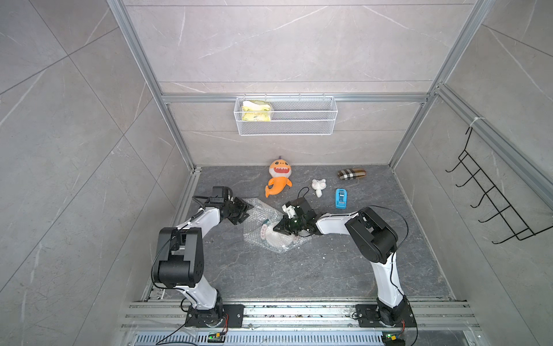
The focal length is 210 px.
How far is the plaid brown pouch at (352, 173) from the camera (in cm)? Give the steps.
True span ≈ 17.0 cm
Edges: (337, 173), (367, 173)
Span in the image = 367 - 337 = 30 px
Distance from the camera = focal length * true span / span in the image = 210 * 17.0 / 30 = 119.0 cm
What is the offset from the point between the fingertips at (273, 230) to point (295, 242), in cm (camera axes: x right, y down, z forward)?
9.5, 4.3, -4.8
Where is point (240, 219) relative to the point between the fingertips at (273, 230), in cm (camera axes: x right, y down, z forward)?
-13.4, -6.5, -9.8
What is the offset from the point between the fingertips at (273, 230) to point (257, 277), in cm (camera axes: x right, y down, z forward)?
-6.2, 16.2, -11.3
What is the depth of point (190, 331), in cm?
71.8
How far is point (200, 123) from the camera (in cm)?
105.4
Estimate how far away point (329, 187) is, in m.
1.124
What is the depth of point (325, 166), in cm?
122.7
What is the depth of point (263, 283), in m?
0.825
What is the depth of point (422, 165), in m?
1.023
